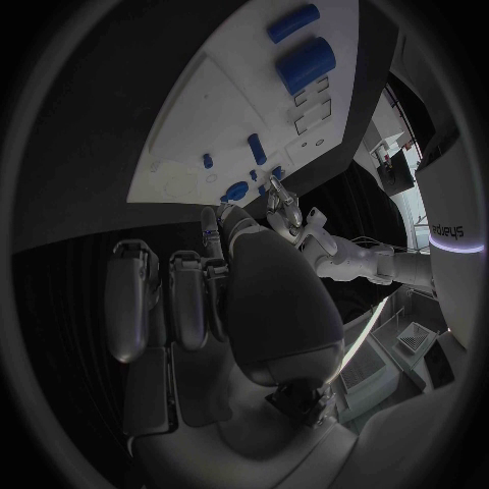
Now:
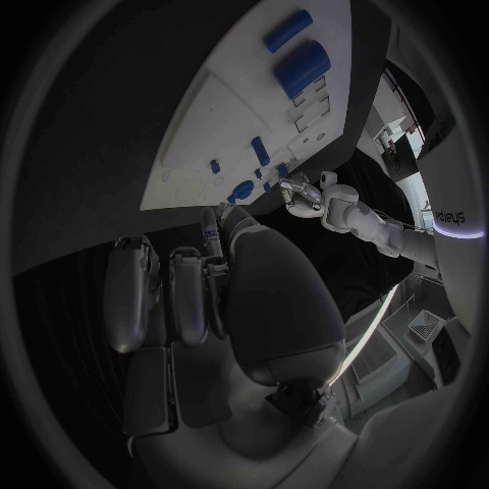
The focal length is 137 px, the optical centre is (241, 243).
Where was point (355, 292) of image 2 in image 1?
[345, 303]
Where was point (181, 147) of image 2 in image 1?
[172, 135]
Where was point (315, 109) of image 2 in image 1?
[316, 111]
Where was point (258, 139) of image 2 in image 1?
[255, 136]
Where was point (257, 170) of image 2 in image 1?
[252, 171]
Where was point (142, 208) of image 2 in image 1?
[128, 200]
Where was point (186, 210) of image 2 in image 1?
[176, 207]
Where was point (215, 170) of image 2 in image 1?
[207, 165]
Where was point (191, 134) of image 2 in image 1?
[182, 122]
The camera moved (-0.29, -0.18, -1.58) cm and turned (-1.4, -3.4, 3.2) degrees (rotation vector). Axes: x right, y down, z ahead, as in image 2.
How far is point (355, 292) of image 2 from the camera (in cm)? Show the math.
In image 1: (345, 303)
Lens distortion: too large to triangulate
Depth by eye: about 92.9 cm
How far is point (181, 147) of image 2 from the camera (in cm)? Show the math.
In image 1: (172, 135)
Lens distortion: too large to triangulate
Depth by eye: about 14.0 cm
